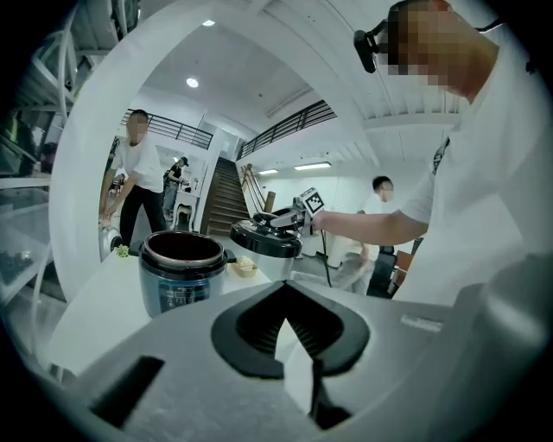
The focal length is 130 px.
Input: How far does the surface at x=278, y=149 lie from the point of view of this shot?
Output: around 3580 mm
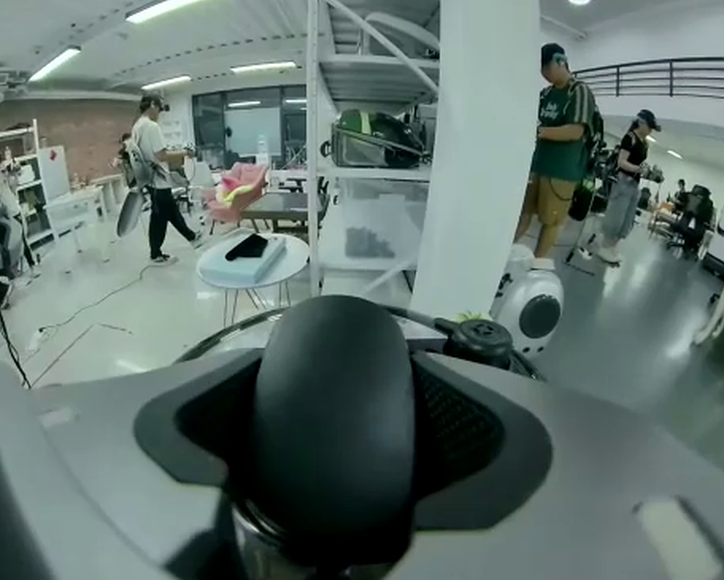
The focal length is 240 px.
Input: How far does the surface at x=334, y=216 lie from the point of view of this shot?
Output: around 1089 mm
